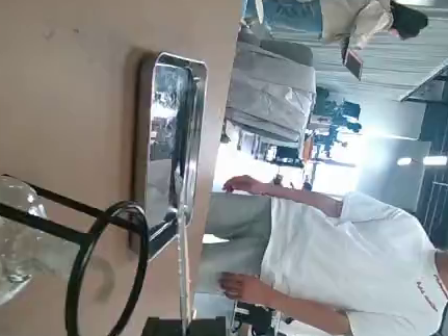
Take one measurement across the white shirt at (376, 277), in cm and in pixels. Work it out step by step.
Physical size ≈ 60.6 cm
Edges: (274, 198), (439, 326)
Apparent size = √((439 - 274)² + (326 - 198)²) = 209 px
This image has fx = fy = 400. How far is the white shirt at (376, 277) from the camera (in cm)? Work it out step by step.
Distance = focal length × physical size / apparent size = 400 × 60.6 / 209 = 116.0 cm
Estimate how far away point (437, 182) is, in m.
5.617
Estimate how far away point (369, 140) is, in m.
5.814
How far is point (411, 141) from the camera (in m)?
5.680
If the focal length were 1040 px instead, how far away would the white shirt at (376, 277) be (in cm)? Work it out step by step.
Distance = focal length × physical size / apparent size = 1040 × 60.6 / 209 = 301.6 cm
